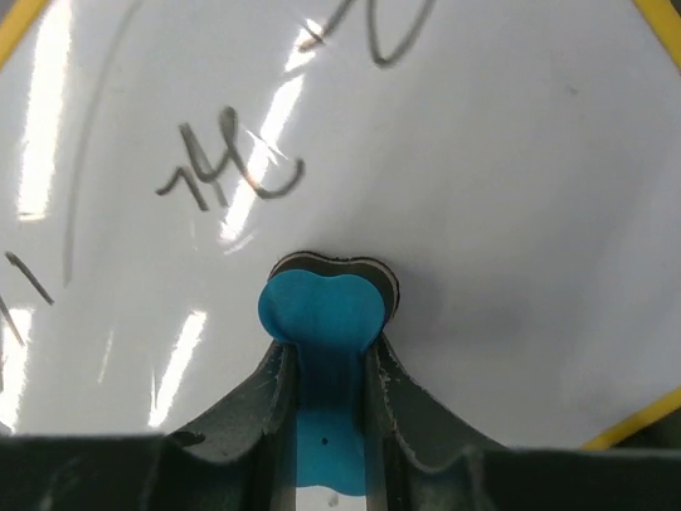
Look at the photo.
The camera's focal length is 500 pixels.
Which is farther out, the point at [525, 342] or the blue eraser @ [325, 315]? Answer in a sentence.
Depth comparison of the point at [525, 342] and the blue eraser @ [325, 315]: the farther is the point at [525, 342].
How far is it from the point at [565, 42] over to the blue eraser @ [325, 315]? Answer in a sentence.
The real-world distance between the point at [565, 42] and the blue eraser @ [325, 315] is approximately 9.3 cm.
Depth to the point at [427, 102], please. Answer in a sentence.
From the lens, the point at [427, 102] is about 13.5 cm away.
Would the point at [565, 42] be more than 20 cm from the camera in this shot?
no
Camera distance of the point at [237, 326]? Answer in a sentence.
Along the camera's viewing axis, the point at [237, 326] is 16.1 cm out.
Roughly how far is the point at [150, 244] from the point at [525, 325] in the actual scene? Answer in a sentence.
The distance from the point at [150, 244] to the point at [525, 325] is 12.1 cm.
